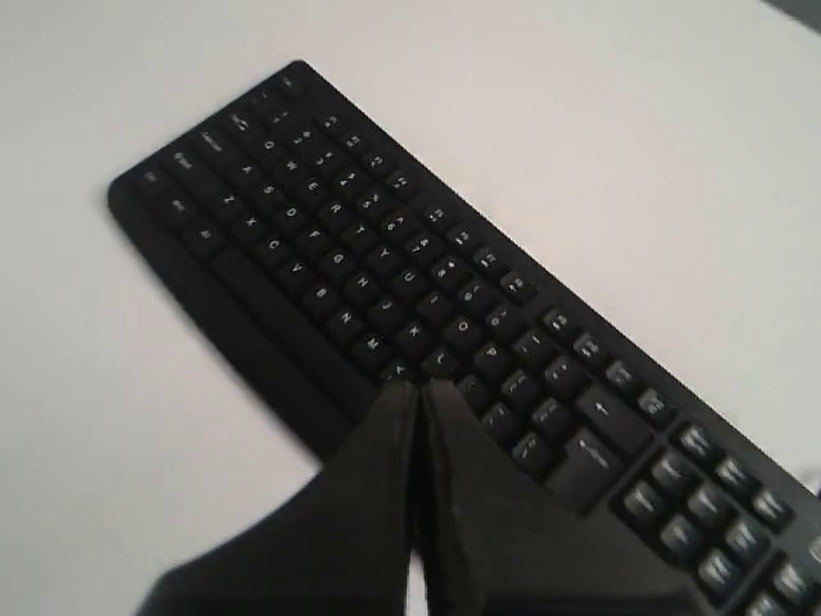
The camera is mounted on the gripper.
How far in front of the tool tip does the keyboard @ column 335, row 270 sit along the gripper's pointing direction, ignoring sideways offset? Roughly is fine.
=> 20cm
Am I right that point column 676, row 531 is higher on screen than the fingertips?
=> no
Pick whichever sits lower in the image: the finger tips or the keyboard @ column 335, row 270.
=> the finger tips
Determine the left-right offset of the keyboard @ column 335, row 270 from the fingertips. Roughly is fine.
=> 4cm left
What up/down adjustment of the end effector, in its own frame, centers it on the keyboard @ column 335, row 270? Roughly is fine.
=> 3cm down
